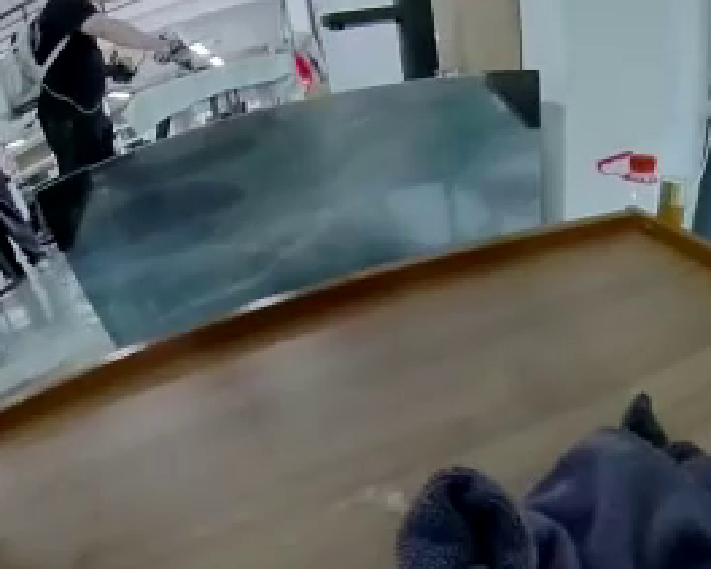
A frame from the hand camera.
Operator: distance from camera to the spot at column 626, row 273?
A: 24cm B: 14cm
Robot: A: 24cm
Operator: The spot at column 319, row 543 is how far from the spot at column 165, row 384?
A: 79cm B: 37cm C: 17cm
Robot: C: 17cm
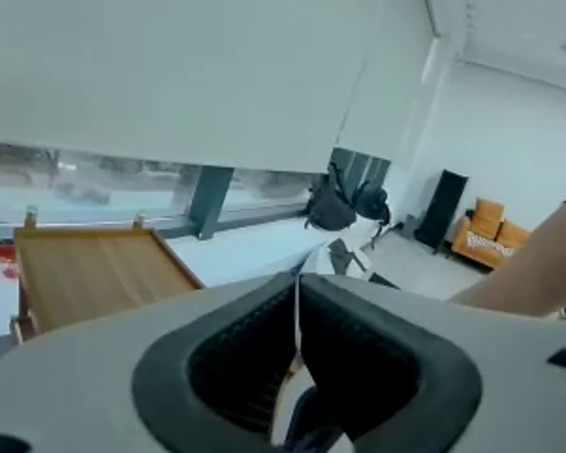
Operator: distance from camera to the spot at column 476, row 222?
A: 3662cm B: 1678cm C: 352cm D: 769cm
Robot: C: 352cm
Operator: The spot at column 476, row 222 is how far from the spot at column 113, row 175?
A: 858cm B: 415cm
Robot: B: 415cm
